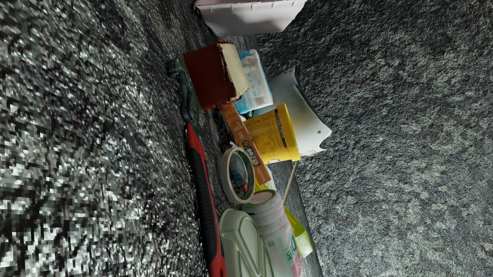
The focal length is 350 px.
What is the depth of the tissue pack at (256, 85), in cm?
76.8
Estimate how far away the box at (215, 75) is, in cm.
53.9
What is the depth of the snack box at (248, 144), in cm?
62.3
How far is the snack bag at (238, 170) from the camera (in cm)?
58.2
